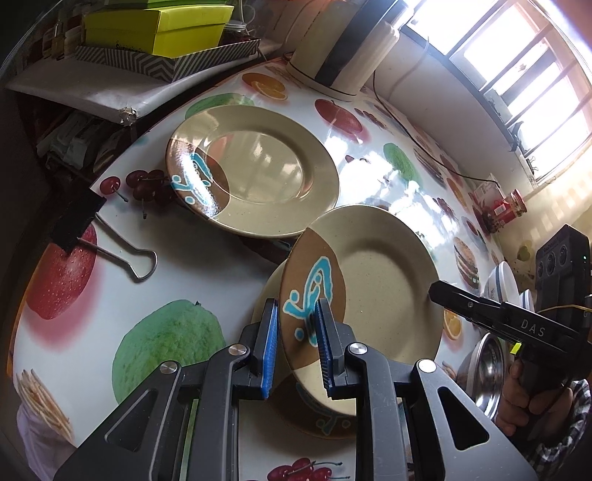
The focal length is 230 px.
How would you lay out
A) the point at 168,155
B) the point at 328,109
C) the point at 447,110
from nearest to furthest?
1. the point at 168,155
2. the point at 328,109
3. the point at 447,110

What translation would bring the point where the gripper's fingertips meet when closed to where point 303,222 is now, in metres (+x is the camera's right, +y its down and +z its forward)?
(0.007, -0.053, 0.031)

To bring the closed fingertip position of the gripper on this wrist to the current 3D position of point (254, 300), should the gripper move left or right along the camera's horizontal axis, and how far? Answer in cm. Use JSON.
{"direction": "left", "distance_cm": 2.6}

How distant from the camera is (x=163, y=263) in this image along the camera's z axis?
0.128 m

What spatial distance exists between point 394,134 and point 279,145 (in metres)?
0.295

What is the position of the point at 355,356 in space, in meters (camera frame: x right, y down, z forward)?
(0.022, 0.038, 0.073)

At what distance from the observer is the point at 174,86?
0.202 metres

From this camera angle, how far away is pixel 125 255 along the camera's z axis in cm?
11.7

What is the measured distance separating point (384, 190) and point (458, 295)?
157 millimetres

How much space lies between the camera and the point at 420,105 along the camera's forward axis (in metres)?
0.456

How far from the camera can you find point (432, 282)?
167 mm

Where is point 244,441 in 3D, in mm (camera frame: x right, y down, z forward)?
(-31, 118, 99)

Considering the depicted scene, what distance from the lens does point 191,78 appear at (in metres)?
0.220

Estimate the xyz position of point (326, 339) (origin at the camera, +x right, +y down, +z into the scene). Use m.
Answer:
(0.013, 0.036, 0.085)

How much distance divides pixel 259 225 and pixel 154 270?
7.5 cm

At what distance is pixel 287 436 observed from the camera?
110mm

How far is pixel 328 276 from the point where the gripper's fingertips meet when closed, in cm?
2.8

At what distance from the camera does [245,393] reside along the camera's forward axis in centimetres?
6.4

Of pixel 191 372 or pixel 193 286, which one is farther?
pixel 193 286

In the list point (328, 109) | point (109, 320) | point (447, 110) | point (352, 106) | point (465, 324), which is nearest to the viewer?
point (109, 320)

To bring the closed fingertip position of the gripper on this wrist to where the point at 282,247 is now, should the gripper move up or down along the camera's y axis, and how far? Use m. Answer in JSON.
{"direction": "up", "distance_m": 0.035}

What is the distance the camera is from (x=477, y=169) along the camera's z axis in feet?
1.701

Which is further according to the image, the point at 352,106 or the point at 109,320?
the point at 352,106

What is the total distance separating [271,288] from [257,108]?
0.179 meters

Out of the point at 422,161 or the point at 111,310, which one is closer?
the point at 111,310

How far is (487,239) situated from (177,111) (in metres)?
0.631

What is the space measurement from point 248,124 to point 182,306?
170 mm
